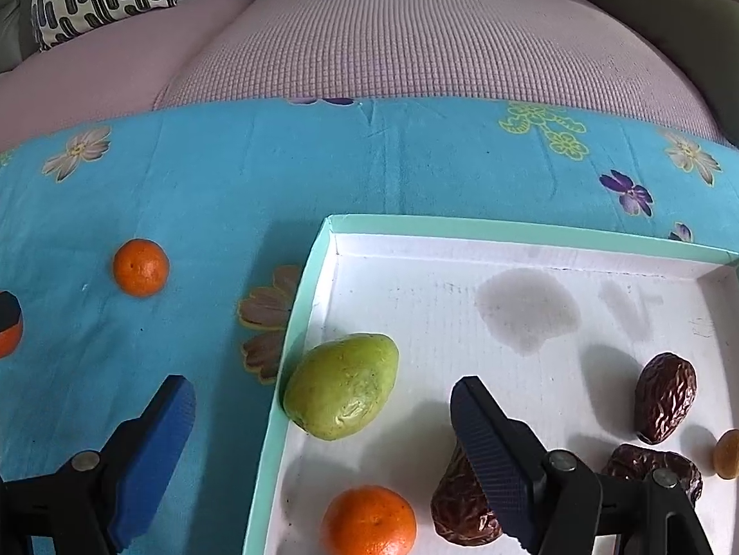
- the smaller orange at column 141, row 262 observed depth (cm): 21
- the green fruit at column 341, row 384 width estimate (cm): 4
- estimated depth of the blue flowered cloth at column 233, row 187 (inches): 10
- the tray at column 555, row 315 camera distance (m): 0.18
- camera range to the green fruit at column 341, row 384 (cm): 14
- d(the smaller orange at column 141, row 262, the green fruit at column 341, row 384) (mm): 141
